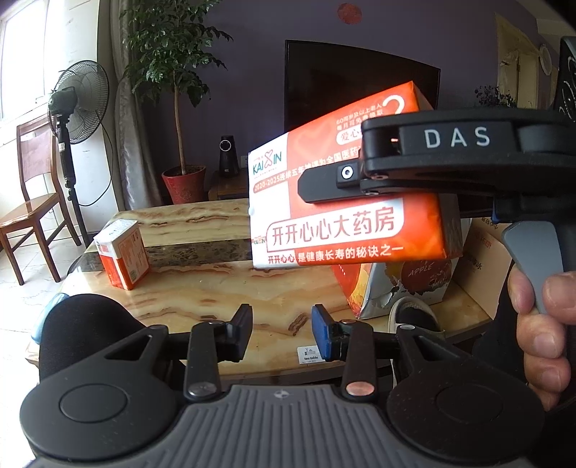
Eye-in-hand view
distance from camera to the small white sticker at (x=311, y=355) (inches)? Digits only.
16.2
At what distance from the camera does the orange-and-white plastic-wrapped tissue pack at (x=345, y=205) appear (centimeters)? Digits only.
13.4
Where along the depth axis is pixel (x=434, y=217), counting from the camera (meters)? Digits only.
0.108
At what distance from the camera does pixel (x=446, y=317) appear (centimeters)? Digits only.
46.3
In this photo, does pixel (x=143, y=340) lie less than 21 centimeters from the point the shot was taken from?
Yes.
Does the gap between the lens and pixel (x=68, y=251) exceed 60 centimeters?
Yes.
